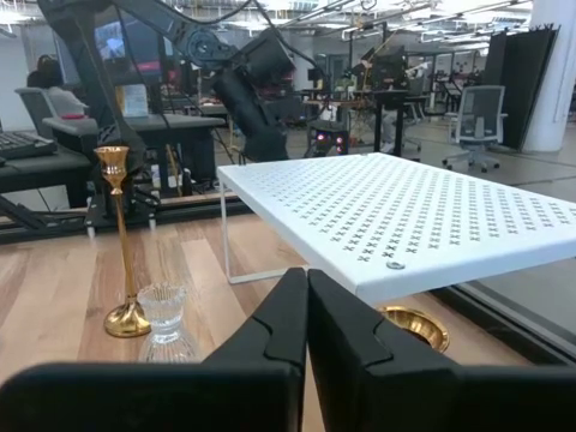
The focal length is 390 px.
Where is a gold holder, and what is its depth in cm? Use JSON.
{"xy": [126, 324], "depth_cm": 41.2}
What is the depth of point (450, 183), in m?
0.368
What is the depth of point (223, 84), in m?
0.606
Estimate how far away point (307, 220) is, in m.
0.277
